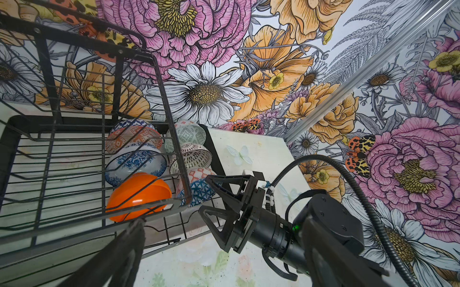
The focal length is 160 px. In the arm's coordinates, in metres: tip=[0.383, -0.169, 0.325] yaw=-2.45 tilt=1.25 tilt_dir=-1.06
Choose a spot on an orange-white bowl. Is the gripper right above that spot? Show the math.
Orange-white bowl: pixel (134, 136)
Going straight down, the gripper lands at: (144, 274)
Gap right in the picture ≈ -0.098 m
Gap up in the picture ≈ 0.200 m
Picture right, in the arm's axes = (cos(yaw), sin(yaw)) = (cos(-2.45), sin(-2.45)) = (-0.770, -0.638)
Picture up, in the arm's axes = (-sin(yaw), cos(yaw)) = (0.638, -0.770)
Move = gap right * picture right + gap up * picture up = -0.098 * (-0.770, -0.638) + 0.200 * (0.638, -0.770) = (0.203, -0.091) m
Goal = tip + move = (0.383, -0.169) + (0.203, -0.091) = (0.586, -0.260) m
Distance to move = sqrt(0.203^2 + (-0.091)^2) = 0.222 m
Lined up (within 0.02 m)? 0.222 >= 0.02, so no
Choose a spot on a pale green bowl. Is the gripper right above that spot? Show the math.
Pale green bowl: pixel (186, 133)
Going straight down, the gripper lands at: (144, 274)
Gap right in the picture ≈ 0.007 m
Gap up in the picture ≈ 0.278 m
Picture right, in the arm's axes = (cos(yaw), sin(yaw)) = (cos(-2.45), sin(-2.45)) = (-0.770, -0.638)
Picture up, in the arm's axes = (-sin(yaw), cos(yaw)) = (0.638, -0.770)
Move = gap right * picture right + gap up * picture up = 0.007 * (-0.770, -0.638) + 0.278 * (0.638, -0.770) = (0.172, -0.219) m
Goal = tip + move = (0.383, -0.169) + (0.172, -0.219) = (0.555, -0.388) m
Distance to move = sqrt(0.172^2 + (-0.219)^2) = 0.278 m
Lined up (within 0.02 m)? 0.278 >= 0.02, so no
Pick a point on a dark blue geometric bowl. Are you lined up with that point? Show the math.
Dark blue geometric bowl: pixel (199, 193)
Going straight down, the gripper lands at: (144, 274)
Gap right in the picture ≈ 0.077 m
Gap up in the picture ≈ 0.152 m
Picture right, in the arm's axes = (cos(yaw), sin(yaw)) = (cos(-2.45), sin(-2.45)) = (-0.770, -0.638)
Picture up, in the arm's axes = (-sin(yaw), cos(yaw)) = (0.638, -0.770)
Move = gap right * picture right + gap up * picture up = 0.077 * (-0.770, -0.638) + 0.152 * (0.638, -0.770) = (0.038, -0.166) m
Goal = tip + move = (0.383, -0.169) + (0.038, -0.166) = (0.421, -0.335) m
Distance to move = sqrt(0.038^2 + (-0.166)^2) = 0.170 m
Lined up (within 0.02 m)? 0.170 >= 0.02, so no
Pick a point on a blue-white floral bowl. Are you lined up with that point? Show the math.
Blue-white floral bowl: pixel (135, 162)
Going straight down, the gripper lands at: (144, 274)
Gap right in the picture ≈ -0.084 m
Gap up in the picture ≈ 0.187 m
Picture right, in the arm's axes = (cos(yaw), sin(yaw)) = (cos(-2.45), sin(-2.45)) = (-0.770, -0.638)
Picture up, in the arm's axes = (-sin(yaw), cos(yaw)) = (0.638, -0.770)
Move = gap right * picture right + gap up * picture up = -0.084 * (-0.770, -0.638) + 0.187 * (0.638, -0.770) = (0.184, -0.090) m
Goal = tip + move = (0.383, -0.169) + (0.184, -0.090) = (0.567, -0.259) m
Distance to move = sqrt(0.184^2 + (-0.090)^2) = 0.205 m
Lined up (within 0.02 m)? 0.205 >= 0.02, so no
